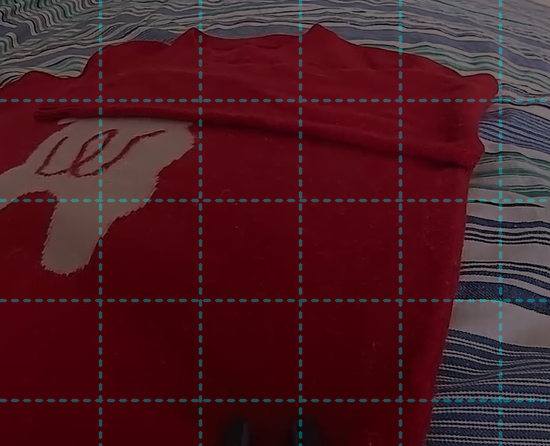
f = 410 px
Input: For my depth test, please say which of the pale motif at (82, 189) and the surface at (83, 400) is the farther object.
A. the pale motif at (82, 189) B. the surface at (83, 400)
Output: A.
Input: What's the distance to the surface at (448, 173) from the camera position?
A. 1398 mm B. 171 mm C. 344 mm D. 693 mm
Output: B.
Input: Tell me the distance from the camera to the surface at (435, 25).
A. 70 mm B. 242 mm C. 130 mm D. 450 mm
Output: D.
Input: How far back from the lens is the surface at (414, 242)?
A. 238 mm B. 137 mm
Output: B.
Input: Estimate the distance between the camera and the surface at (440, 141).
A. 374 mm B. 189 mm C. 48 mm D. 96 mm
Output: B.
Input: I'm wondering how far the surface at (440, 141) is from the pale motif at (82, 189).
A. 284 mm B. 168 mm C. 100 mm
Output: B.
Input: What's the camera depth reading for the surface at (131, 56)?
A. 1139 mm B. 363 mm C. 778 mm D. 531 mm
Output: B.
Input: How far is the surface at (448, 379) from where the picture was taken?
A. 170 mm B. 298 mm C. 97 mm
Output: C.
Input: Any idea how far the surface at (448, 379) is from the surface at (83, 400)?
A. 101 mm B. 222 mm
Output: A.
